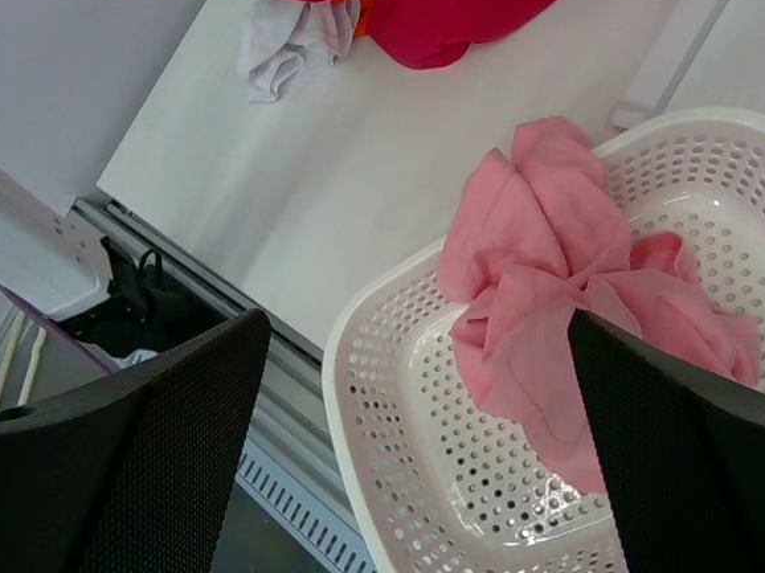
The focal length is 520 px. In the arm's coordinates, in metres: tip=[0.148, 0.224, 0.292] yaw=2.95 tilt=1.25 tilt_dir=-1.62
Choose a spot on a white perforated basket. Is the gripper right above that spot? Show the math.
White perforated basket: at (451, 492)
Where the gripper would land: (540, 372)
Error right in the picture ≈ -0.101 m
Error up in the picture ≈ -0.075 m
Picture right, in the arm's axes = (cos(yaw), sin(yaw)) = (cos(2.95), sin(2.95)) = (-0.982, 0.190)
Picture up, in the arm's axes = (-sin(yaw), cos(yaw)) = (-0.190, -0.982)
Move = error right × picture right + error up × picture up = -0.101 × (-0.982, 0.190) + (-0.075) × (-0.190, -0.982) = (0.113, 0.054) m
New position = tip + move = (0.148, 0.224) + (0.113, 0.054) = (0.261, 0.278) m
Length of the move = √(0.113² + 0.054²) = 0.125 m
Lined up (within 0.02 m)? 0.125 ≥ 0.02, so no
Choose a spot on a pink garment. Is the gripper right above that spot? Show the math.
Pink garment: at (538, 249)
Where the gripper would land: (540, 372)
Error right in the picture ≈ -0.003 m
Error up in the picture ≈ 0.083 m
Picture right, in the arm's axes = (cos(yaw), sin(yaw)) = (cos(2.95), sin(2.95)) = (-0.982, 0.190)
Picture up, in the arm's axes = (-sin(yaw), cos(yaw)) = (-0.190, -0.982)
Move = error right × picture right + error up × picture up = -0.003 × (-0.982, 0.190) + 0.083 × (-0.190, -0.982) = (-0.013, -0.082) m
New position = tip + move = (0.148, 0.224) + (-0.013, -0.082) = (0.135, 0.142) m
Length of the move = √((-0.013)² + (-0.082)²) = 0.083 m
Lined up (within 0.02 m)? 0.083 ≥ 0.02, so no
